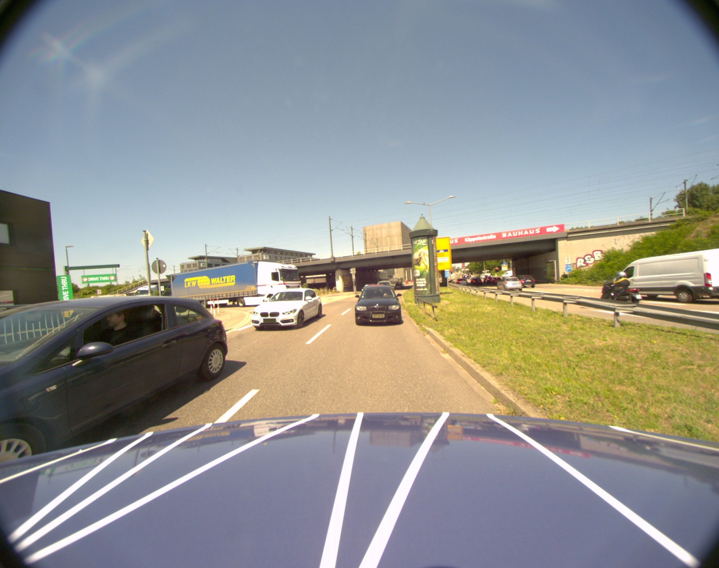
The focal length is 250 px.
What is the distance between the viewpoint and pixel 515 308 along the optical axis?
1250 cm

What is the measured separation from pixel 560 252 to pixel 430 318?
109ft

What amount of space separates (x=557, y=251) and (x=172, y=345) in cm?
4242

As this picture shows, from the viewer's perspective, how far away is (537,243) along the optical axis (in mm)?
35800

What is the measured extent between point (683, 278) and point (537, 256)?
3379cm

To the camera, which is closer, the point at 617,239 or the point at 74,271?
the point at 74,271

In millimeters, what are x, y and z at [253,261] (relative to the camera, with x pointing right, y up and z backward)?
(-9549, 2241, -22377)

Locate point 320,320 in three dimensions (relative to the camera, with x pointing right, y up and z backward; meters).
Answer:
(-1.91, -1.57, -11.85)

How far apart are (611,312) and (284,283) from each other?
19425mm

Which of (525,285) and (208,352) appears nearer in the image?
(208,352)

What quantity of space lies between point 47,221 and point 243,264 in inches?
446

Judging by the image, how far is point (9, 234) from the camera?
42.5 ft

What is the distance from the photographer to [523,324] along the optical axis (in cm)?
848

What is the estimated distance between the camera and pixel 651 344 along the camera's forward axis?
5.46 meters

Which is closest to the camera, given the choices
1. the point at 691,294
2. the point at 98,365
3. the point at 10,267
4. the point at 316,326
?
the point at 98,365

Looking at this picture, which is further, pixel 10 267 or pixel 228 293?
pixel 228 293

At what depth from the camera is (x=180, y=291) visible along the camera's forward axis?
2763cm

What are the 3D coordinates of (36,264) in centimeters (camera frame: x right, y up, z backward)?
(-1795, 124, -1398)

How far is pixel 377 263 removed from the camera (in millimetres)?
47941

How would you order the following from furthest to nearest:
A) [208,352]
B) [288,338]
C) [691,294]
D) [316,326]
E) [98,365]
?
[691,294] → [316,326] → [288,338] → [208,352] → [98,365]

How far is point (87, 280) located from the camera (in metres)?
12.5

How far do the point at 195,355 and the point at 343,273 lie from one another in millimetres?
48112

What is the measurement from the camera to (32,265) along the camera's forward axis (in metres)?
13.8
